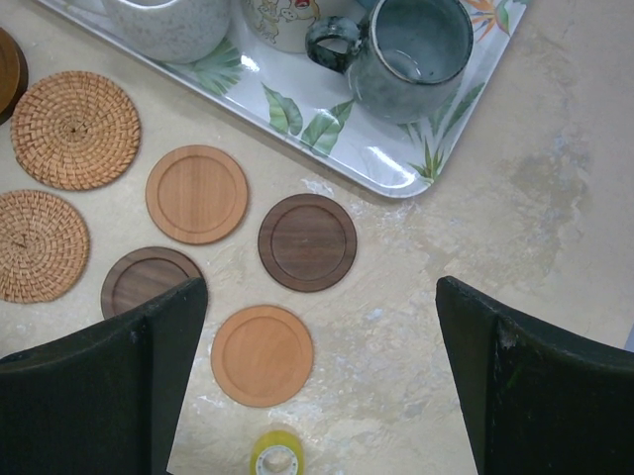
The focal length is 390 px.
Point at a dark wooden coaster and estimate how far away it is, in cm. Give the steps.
Location: (307, 241)
Edges: (259, 242), (356, 242)
Size in pixels = 356 - 259 = 97 px
True size ≈ 8.9 cm
Depth = focal length × true size / size in pixels = 390 × 8.9 / 97 = 35.8 cm
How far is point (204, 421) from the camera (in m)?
0.342
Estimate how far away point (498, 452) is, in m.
0.098
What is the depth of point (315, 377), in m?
0.355
